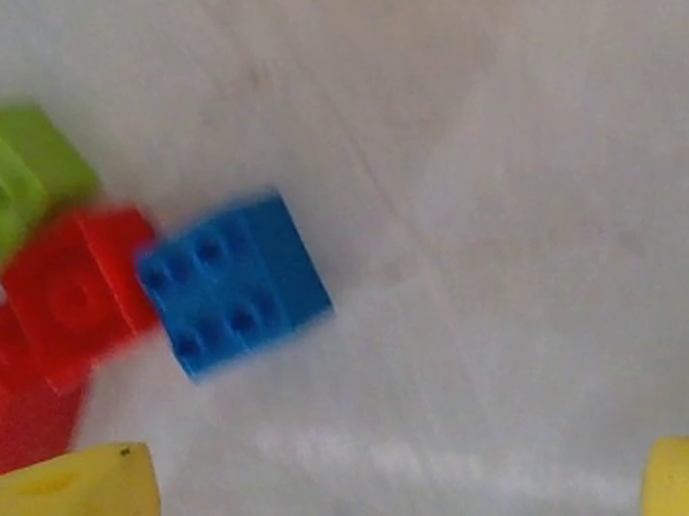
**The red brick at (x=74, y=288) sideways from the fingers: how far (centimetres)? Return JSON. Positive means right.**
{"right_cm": -7.3}

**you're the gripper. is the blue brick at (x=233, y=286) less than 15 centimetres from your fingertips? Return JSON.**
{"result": true}

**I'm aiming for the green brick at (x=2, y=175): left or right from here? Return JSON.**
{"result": "left"}

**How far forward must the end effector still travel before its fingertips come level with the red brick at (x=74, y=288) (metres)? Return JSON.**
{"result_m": 0.079}

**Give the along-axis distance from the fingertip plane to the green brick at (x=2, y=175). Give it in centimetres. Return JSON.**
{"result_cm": 9.6}

